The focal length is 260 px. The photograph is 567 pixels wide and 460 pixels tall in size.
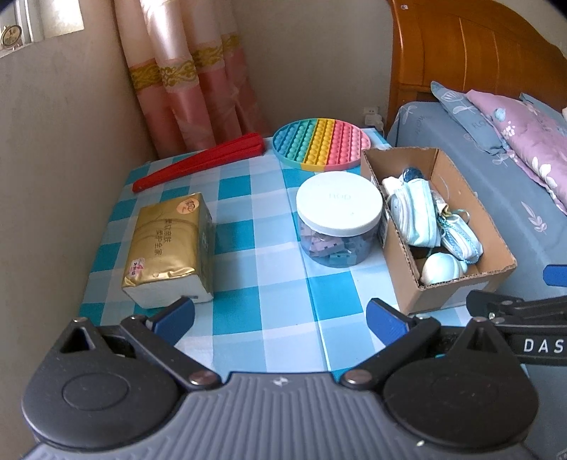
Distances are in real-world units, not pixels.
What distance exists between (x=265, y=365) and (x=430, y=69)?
1.233m

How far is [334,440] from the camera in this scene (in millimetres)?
39

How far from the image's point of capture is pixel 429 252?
0.292 m

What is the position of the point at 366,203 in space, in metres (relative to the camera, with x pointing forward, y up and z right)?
(0.282, 0.038, 0.096)

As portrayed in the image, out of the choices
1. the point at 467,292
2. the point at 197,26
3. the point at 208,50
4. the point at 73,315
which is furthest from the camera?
the point at 208,50

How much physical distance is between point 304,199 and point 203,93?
49.2 centimetres

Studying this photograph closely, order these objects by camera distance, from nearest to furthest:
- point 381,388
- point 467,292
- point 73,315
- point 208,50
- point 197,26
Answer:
point 381,388 < point 467,292 < point 73,315 < point 197,26 < point 208,50

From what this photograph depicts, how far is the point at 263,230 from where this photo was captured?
36.8 centimetres

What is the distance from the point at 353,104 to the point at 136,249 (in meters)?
1.209

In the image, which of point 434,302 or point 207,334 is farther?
point 207,334

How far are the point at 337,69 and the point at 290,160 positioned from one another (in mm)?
868

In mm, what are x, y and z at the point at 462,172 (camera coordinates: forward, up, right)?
(667, 205, 573)

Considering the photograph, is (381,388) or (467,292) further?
(467,292)

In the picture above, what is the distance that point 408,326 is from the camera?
95 mm

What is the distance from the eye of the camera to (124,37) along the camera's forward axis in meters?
0.405

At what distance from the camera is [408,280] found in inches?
9.17

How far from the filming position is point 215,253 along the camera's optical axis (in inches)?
13.73

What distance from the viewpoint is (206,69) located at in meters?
0.539

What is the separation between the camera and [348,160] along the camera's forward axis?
0.447 metres

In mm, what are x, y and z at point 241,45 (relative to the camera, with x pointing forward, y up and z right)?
(853, 782, -160)

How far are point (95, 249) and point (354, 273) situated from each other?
0.414 metres

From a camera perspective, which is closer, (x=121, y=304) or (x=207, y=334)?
(x=207, y=334)

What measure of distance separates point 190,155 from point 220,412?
1.822 ft
